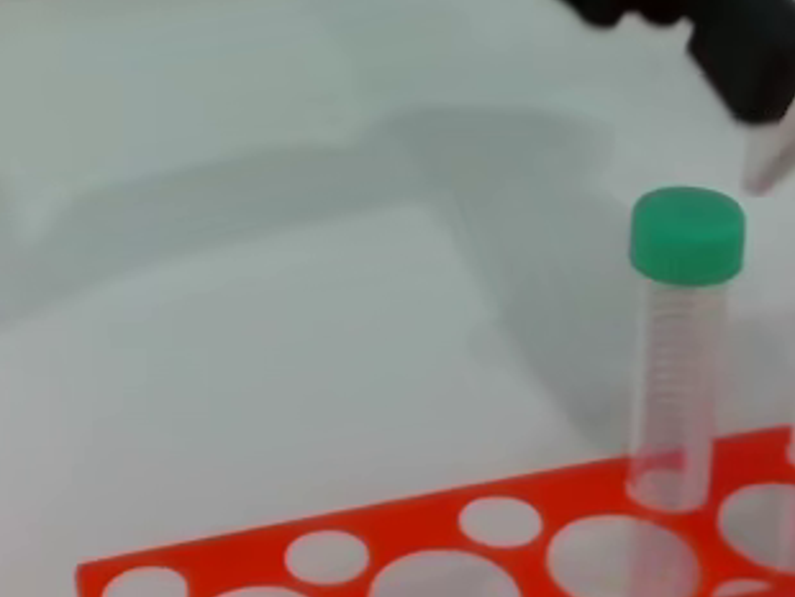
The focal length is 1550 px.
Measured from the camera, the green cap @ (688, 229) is 295 millimeters away.
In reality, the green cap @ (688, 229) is 21 millimeters wide.
